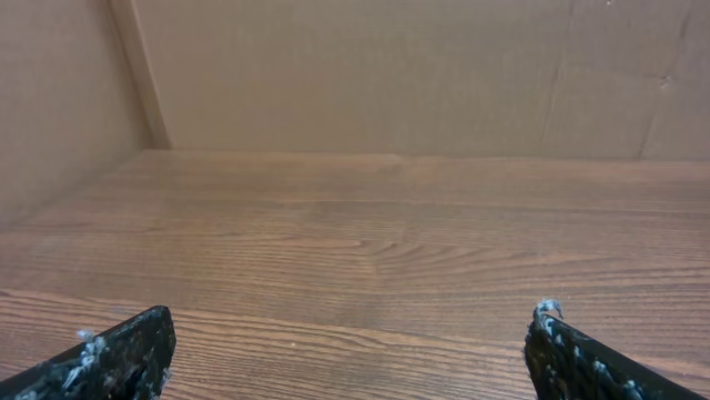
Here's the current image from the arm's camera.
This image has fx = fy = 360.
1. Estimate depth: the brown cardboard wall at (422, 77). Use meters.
Its depth is about 0.559 meters.
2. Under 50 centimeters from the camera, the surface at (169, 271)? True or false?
true
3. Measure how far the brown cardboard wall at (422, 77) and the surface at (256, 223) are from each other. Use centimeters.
roughly 33.4 centimeters
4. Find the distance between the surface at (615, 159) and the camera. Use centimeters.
The surface at (615, 159) sits about 55.8 centimeters away.
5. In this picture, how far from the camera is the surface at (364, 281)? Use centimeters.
Roughly 35.2 centimeters.
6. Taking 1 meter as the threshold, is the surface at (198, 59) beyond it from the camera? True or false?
false
